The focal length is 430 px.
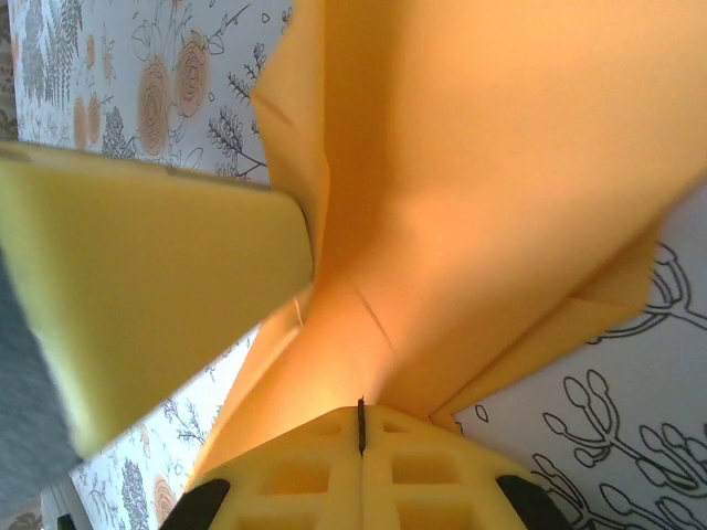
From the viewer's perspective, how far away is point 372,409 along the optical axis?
0.088 meters

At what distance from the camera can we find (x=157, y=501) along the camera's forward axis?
222mm

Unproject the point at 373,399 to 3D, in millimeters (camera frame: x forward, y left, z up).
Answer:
(92, -4, -29)

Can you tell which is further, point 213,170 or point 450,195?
point 213,170

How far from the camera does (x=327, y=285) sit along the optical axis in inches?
3.83

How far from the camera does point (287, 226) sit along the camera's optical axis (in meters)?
0.067

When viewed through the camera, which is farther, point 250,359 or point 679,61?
point 250,359

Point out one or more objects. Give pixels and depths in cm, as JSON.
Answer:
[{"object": "tabletop", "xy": [619, 442], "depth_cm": 6.1}]

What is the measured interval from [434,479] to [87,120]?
0.305m

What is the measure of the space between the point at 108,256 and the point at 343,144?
52 millimetres

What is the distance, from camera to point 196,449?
0.177 meters

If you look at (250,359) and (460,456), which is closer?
(460,456)

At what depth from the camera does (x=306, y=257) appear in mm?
70

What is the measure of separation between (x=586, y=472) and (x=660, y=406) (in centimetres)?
1.6

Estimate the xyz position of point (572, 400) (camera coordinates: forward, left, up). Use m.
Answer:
(0.065, -0.033, -0.021)

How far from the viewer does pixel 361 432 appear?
7.8 centimetres

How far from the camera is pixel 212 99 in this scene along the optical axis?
0.145 m

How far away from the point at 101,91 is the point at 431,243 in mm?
253
